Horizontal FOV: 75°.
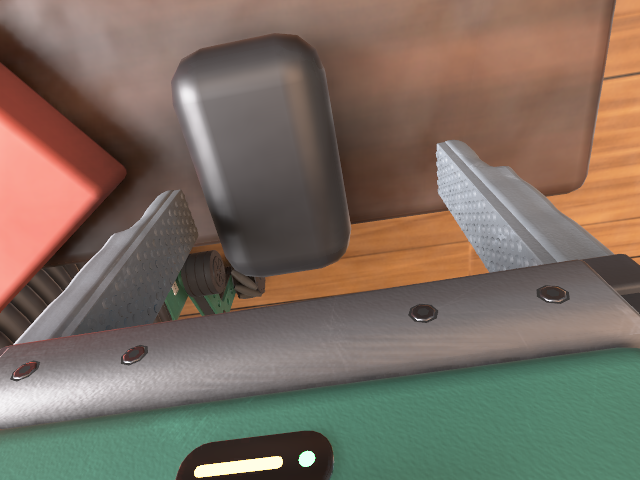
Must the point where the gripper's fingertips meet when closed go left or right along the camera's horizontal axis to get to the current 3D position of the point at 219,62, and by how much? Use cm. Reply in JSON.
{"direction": "left", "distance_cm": 3.1}

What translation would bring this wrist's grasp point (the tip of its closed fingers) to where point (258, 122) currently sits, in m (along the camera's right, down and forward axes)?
(-0.018, -0.021, -0.034)

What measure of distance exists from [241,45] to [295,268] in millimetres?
91

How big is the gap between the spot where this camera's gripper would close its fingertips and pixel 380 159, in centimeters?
3.7

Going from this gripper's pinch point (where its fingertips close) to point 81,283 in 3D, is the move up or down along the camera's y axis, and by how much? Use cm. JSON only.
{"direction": "down", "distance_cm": 3.4}

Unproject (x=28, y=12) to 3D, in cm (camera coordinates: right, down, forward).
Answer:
(-11.5, -9.0, 16.4)

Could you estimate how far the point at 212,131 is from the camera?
0.499ft

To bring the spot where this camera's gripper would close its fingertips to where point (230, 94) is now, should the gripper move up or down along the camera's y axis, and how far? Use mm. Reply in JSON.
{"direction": "up", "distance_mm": 30}

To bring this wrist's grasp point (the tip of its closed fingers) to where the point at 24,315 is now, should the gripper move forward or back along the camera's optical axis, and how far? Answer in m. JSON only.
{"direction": "forward", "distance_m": 0.257}

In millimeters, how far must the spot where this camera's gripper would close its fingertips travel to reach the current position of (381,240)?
918

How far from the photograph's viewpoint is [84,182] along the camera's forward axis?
6.58 inches

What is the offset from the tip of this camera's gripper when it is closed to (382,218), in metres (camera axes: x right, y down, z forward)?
(0.036, 0.010, 0.028)

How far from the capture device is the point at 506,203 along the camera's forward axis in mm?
117

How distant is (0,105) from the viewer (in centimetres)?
15.5

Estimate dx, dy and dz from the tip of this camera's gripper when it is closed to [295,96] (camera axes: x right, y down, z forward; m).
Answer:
(-0.005, -0.029, -0.037)

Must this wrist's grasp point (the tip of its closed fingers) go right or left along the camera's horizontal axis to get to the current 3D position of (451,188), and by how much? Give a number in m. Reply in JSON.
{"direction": "right", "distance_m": 0.054}

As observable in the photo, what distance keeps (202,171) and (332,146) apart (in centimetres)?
5.2

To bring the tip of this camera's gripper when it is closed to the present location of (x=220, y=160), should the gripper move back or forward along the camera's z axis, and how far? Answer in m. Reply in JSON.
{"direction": "back", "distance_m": 0.027}

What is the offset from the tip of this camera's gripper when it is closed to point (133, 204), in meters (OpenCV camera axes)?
(-0.088, 0.004, 0.020)

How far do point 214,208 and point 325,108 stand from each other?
61 mm
